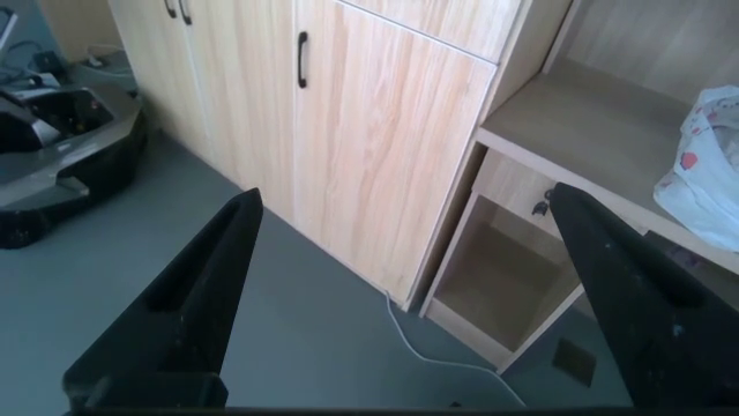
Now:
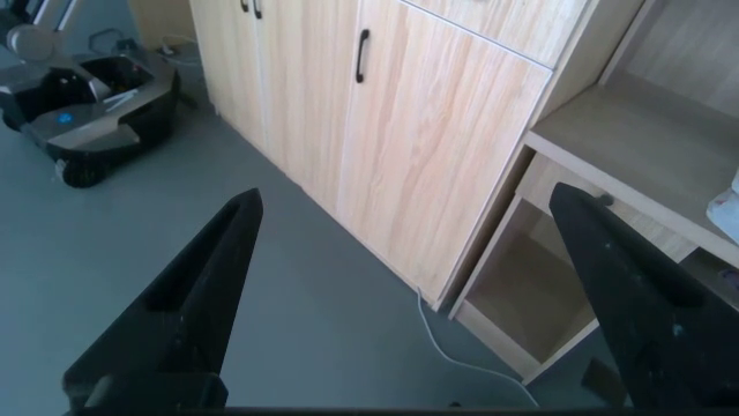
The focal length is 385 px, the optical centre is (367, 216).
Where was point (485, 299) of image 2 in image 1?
[453, 295]
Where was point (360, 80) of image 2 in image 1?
[303, 85]
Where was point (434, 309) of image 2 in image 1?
[404, 309]
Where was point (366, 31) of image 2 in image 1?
[304, 34]
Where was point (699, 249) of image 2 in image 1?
[649, 232]
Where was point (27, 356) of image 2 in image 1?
out of view
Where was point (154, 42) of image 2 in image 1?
[77, 53]
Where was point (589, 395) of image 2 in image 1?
[560, 376]
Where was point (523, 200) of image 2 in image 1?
[480, 196]
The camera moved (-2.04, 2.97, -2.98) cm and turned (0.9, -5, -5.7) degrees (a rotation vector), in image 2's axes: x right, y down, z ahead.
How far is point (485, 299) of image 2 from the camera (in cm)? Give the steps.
Same point in image 1: (453, 295)
Lens distortion: small
Without the rotation = (453, 295) rotated by (-0.9, 5, 5.7) degrees = (480, 313)
Shift in y = 313 - 299 = 14 px
Pixels from centre = 313 - 216 = 97 px
Depth = (focal length · move down - pixels from centre · move ahead) / shift = (385 · 2.97 - 97 · (-2.98)) / 14 = (1143.45 - (-289.06)) / 14 = 1432.51 / 14 = 102.3 cm
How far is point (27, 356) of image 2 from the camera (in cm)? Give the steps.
Same point in image 1: out of view, so can't triangulate
Estimated depth ≈ 90.9 cm
